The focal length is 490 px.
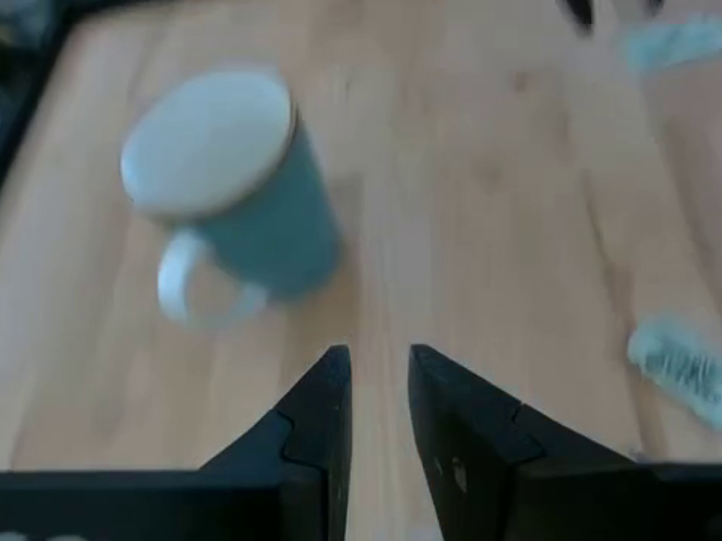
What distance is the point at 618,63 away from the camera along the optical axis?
0.343m

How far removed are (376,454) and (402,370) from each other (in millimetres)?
48

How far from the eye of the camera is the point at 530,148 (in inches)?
12.90

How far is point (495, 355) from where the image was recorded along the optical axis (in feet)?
0.885

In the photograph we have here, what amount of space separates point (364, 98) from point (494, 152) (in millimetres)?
115

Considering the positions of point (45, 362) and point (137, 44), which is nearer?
point (45, 362)

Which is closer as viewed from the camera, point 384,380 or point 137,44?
point 384,380

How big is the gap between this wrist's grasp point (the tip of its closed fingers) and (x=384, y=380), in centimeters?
17.2

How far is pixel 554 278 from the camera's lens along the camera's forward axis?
28.3cm

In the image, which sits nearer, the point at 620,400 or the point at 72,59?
the point at 620,400

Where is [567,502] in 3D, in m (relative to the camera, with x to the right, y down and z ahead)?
(0.020, 0.023, 0.049)

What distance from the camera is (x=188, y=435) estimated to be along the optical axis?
11.30 inches

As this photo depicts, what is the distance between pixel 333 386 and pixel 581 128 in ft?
1.002

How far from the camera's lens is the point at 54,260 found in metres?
0.381

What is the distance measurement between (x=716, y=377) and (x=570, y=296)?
7.4 cm

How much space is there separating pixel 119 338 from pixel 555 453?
0.333 m

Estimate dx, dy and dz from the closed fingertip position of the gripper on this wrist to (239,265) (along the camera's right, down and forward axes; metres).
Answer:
(-0.068, -0.023, 0.145)

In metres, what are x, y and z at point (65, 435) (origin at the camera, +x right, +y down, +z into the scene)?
(-0.195, 0.108, 0.305)

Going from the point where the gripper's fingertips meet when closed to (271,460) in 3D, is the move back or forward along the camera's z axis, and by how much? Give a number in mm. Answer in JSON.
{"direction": "back", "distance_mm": 51}

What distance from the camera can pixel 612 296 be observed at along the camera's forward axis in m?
0.271

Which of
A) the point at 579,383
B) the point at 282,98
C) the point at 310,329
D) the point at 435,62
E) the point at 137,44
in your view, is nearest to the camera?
the point at 282,98

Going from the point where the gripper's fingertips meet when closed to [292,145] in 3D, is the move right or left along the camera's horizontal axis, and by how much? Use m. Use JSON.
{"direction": "left", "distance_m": 0.035}

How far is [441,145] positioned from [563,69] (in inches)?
4.00

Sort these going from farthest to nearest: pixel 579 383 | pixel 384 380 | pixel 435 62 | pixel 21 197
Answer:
pixel 21 197 > pixel 435 62 > pixel 384 380 > pixel 579 383

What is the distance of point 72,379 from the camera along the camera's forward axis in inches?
12.77

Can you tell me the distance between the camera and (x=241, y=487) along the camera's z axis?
34mm

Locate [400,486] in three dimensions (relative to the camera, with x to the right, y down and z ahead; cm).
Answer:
(2.0, 11.0, 24.9)
